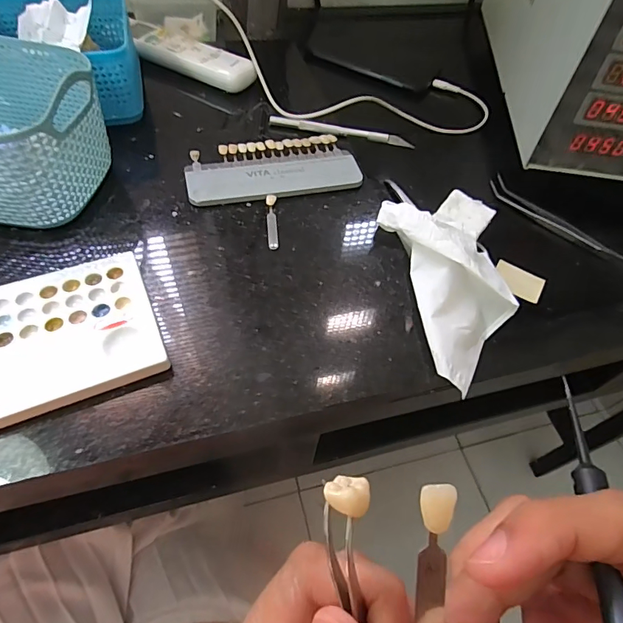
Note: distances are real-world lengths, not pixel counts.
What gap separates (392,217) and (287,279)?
0.300ft

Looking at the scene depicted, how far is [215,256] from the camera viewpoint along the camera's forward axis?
0.316 m

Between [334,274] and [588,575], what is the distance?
0.761ft

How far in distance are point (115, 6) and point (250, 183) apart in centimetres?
23.4

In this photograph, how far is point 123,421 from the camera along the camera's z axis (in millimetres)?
241

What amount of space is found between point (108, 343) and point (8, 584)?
0.227 metres

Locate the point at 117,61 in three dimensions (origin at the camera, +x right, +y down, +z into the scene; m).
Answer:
(-0.167, -0.215, 0.367)

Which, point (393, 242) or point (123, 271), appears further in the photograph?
point (393, 242)

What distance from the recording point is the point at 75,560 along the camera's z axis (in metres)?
0.365

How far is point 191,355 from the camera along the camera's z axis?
0.880 ft

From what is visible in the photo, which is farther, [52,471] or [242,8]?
[242,8]

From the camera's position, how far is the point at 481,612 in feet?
0.353

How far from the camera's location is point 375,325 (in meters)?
0.291

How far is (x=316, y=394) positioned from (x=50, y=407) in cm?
14.8

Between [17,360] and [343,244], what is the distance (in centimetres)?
22.8

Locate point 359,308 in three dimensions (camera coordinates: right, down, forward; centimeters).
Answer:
(3.4, -0.2, 29.9)

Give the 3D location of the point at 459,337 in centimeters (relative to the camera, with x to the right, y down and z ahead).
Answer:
(9.8, 1.8, 28.3)

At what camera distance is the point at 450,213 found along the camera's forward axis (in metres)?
0.394

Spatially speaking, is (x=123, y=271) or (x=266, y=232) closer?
(x=123, y=271)

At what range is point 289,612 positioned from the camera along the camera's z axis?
11.3 centimetres

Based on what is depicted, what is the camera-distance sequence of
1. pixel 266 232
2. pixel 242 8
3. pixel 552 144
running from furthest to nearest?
1. pixel 242 8
2. pixel 552 144
3. pixel 266 232

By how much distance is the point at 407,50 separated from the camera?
0.666 meters

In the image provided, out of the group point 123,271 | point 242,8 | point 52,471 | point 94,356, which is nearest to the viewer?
point 52,471
